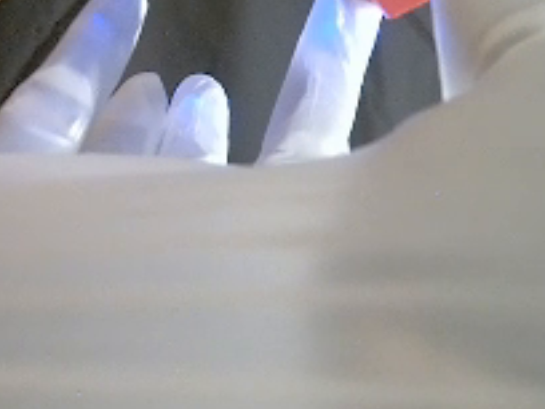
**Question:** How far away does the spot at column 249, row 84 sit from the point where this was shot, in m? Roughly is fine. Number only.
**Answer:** 0.58

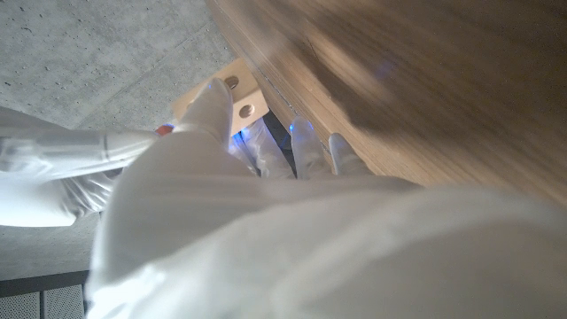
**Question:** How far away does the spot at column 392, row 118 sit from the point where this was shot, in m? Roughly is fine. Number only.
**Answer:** 0.14

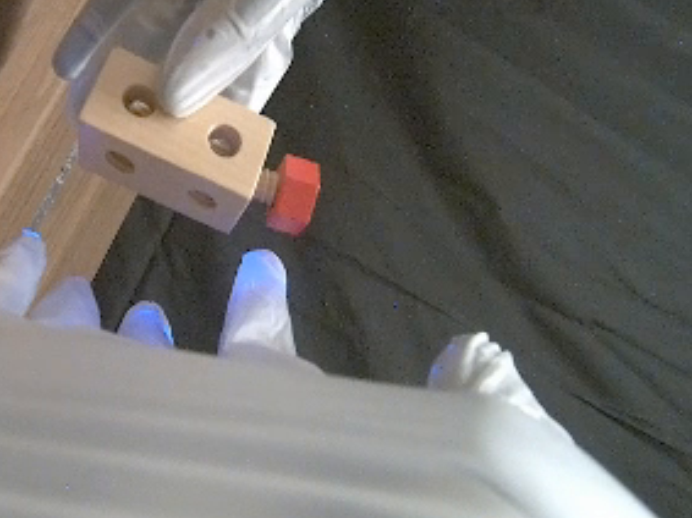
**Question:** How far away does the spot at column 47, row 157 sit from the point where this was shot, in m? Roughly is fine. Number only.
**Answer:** 0.34

